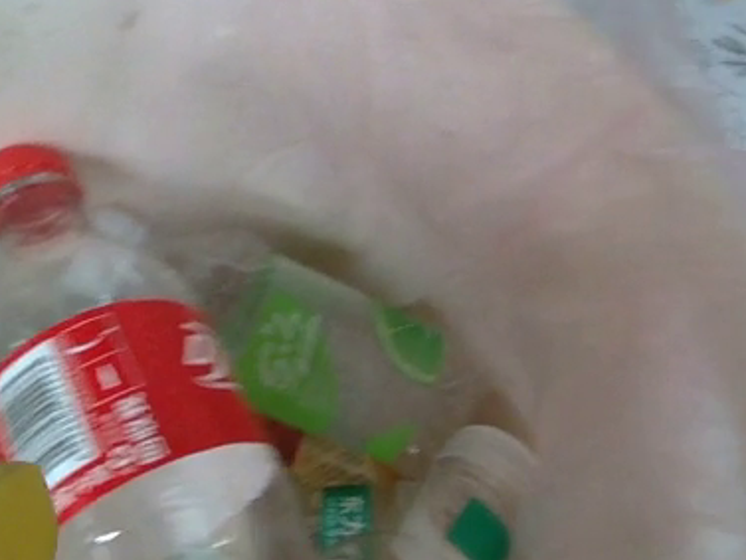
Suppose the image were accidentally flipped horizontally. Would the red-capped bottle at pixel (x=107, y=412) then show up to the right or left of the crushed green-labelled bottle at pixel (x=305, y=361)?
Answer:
right
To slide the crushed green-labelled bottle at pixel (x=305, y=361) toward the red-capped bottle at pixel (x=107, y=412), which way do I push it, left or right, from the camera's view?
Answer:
left
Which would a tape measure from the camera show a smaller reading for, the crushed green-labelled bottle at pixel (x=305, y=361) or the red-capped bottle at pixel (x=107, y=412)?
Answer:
the red-capped bottle
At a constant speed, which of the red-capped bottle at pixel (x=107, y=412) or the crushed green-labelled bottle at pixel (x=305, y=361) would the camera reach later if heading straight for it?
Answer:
the crushed green-labelled bottle
